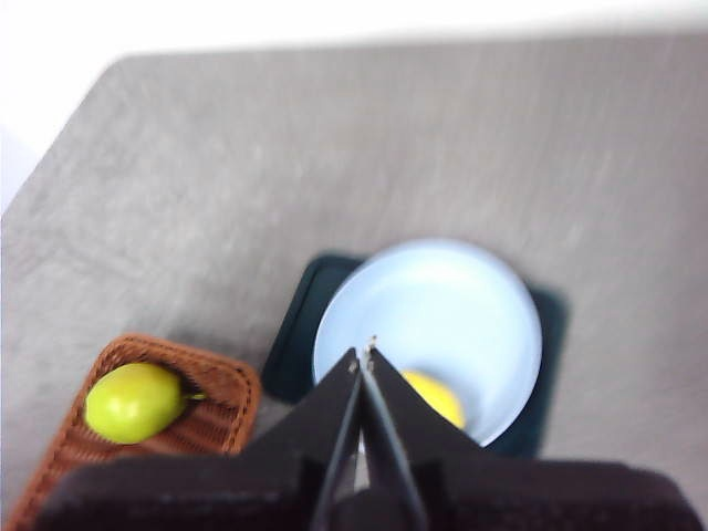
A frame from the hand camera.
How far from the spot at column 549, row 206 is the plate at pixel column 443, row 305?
Straight-line distance, the plate at pixel column 443, row 305 to the spot at column 549, row 206: 14.6 cm.
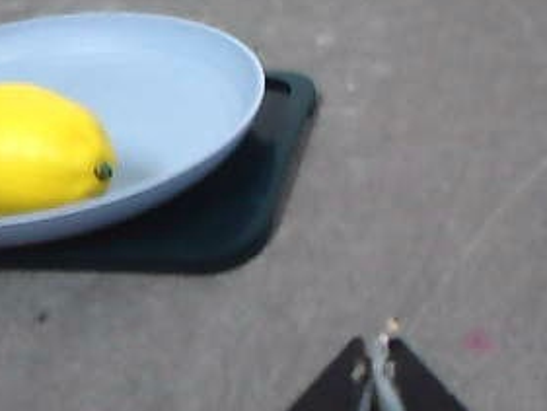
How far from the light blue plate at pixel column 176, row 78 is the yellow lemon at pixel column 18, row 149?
Straight-line distance, the yellow lemon at pixel column 18, row 149 to the light blue plate at pixel column 176, row 78: 13.2 cm.
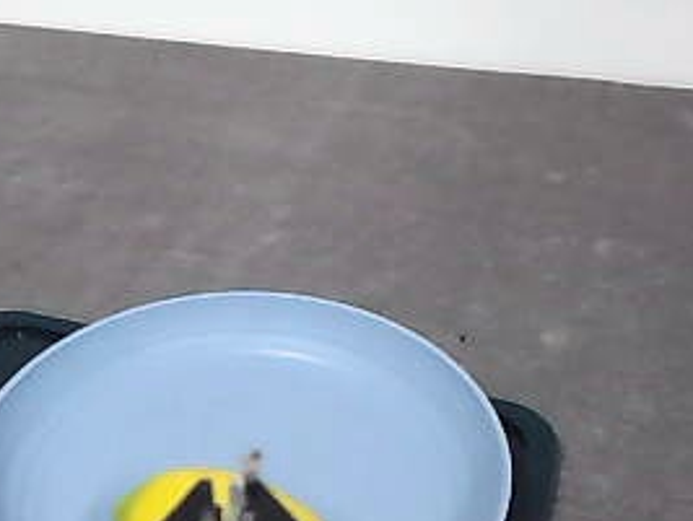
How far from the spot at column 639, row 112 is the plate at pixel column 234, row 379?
Straight-line distance, the plate at pixel column 234, row 379 to the spot at column 639, row 112: 35.8 cm.
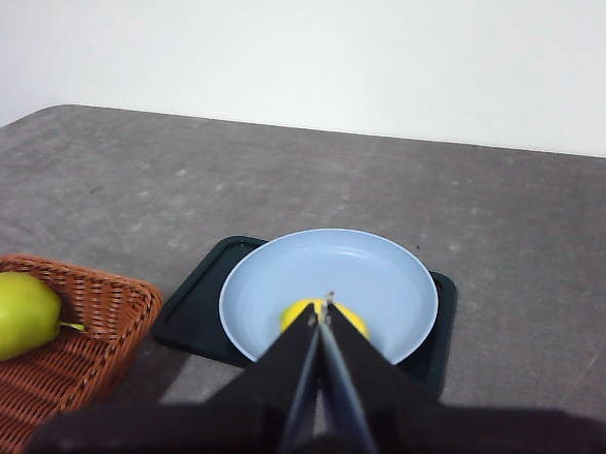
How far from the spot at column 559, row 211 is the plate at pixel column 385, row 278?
Straight-line distance, the plate at pixel column 385, row 278 to the spot at column 559, row 211: 26.9 cm.
